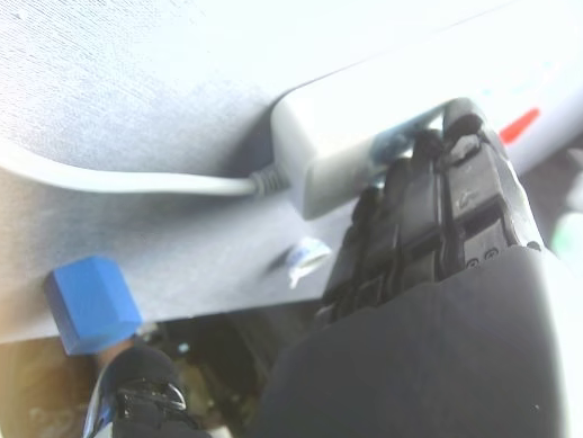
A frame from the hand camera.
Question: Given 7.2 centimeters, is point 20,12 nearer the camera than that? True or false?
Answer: false

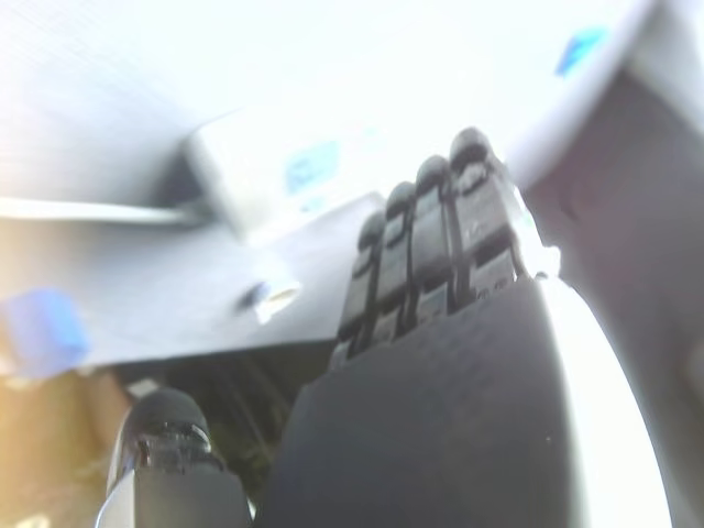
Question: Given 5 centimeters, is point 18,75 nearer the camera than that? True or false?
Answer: false

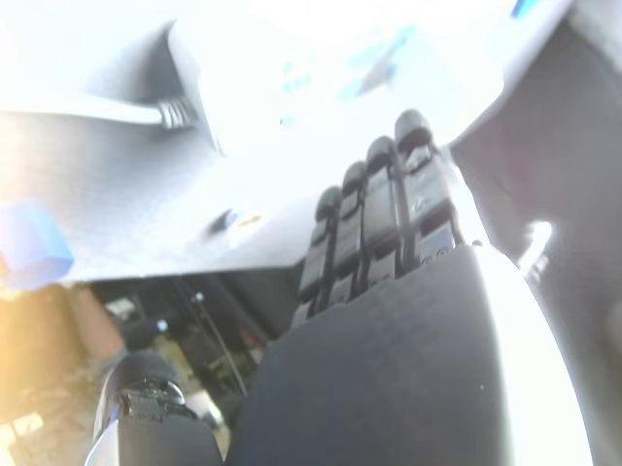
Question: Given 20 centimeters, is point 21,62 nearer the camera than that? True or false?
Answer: true

